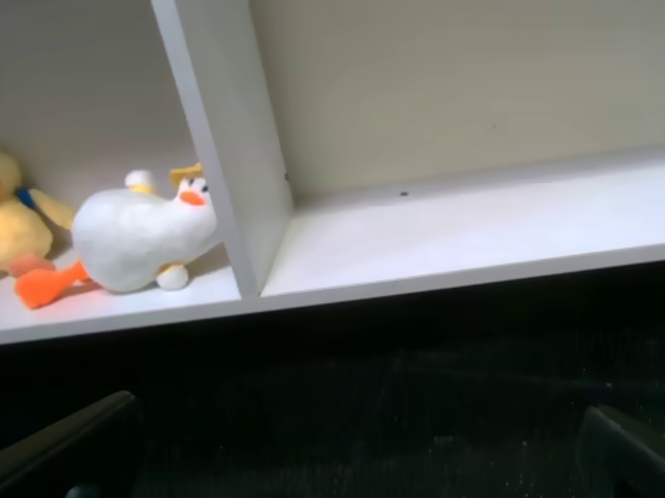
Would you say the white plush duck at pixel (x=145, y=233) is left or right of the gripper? left
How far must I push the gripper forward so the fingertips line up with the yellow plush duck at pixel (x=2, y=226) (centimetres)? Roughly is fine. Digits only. 29
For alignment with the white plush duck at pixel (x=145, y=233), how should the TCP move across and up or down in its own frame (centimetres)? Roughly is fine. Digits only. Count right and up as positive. -16, -6
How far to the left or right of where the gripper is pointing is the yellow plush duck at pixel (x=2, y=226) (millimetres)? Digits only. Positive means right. -319
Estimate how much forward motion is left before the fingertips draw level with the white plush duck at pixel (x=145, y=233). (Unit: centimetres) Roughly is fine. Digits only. 22
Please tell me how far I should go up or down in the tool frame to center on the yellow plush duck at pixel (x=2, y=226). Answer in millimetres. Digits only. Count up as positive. -89
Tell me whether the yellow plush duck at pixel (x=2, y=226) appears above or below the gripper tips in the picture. above
